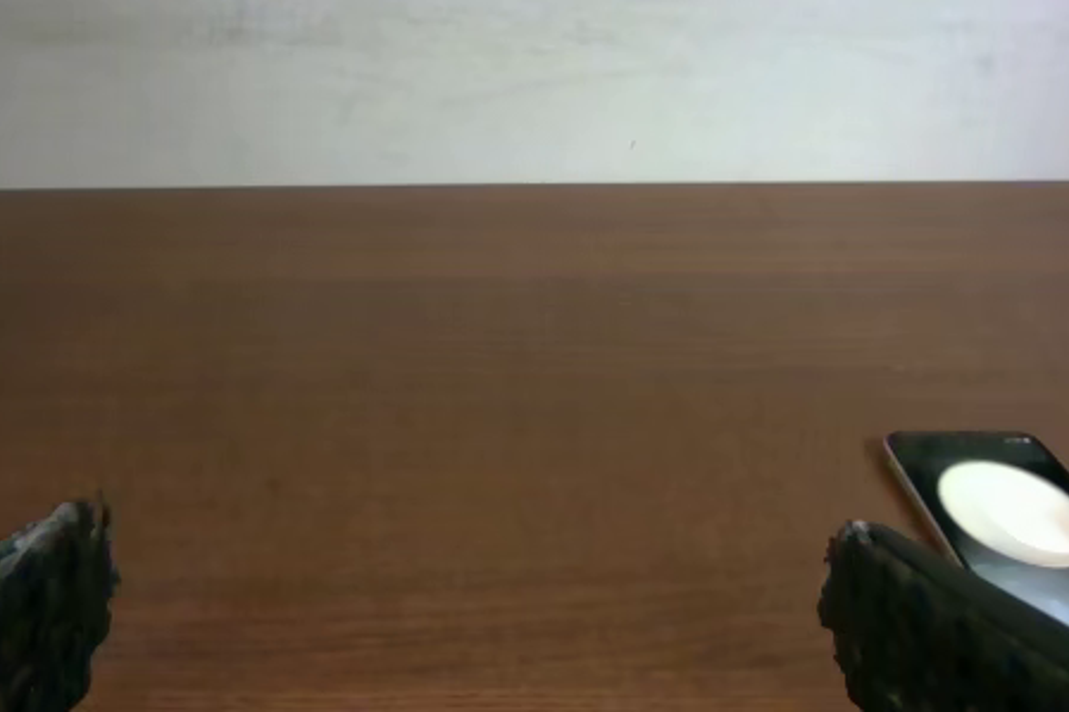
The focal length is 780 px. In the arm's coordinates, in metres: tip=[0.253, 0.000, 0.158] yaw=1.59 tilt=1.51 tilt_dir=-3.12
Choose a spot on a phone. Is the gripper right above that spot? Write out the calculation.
Phone: pixel (1024, 529)
Where the gripper would land: below the image
Gap right in the image ≈ 0.215 m
Gap up in the image ≈ 0.154 m
Image right, in the arm's axes = (cos(yaw), sin(yaw)) = (cos(1.59), sin(1.59)) = (-0.019, 1.000)
Image up, in the arm's axes = (-sin(yaw), cos(yaw)) = (-1.000, -0.019)
Move = gap right × image right + gap up × image up = 0.215 × (-0.019, 1.000) + 0.154 × (-1.000, -0.019) = (-0.158, 0.212) m
New position = tip + move = (0.253, 0.000) + (-0.158, 0.212) = (0.095, 0.212) m
Distance to move = √((-0.158)² + 0.212²) = 0.264 m
Lined up (within 0.02 m)? 0.264 ≥ 0.02, so no
